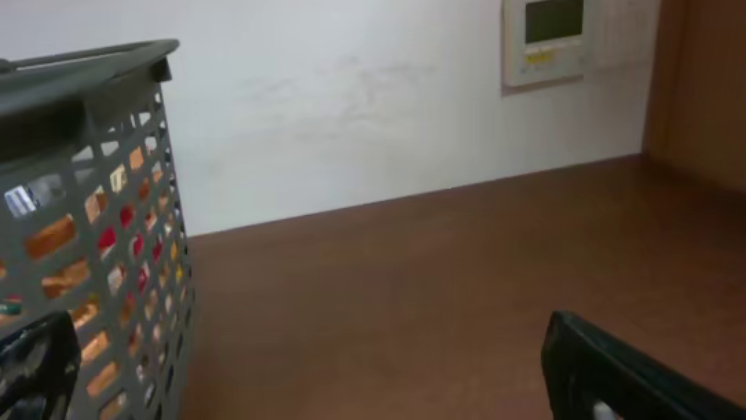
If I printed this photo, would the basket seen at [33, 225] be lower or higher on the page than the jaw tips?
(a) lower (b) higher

b

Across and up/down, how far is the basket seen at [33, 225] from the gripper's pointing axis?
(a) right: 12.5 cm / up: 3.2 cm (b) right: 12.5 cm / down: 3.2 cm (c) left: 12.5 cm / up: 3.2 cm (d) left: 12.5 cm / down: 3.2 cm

d

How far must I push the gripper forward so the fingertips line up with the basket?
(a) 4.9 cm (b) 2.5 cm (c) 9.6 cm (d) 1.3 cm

c

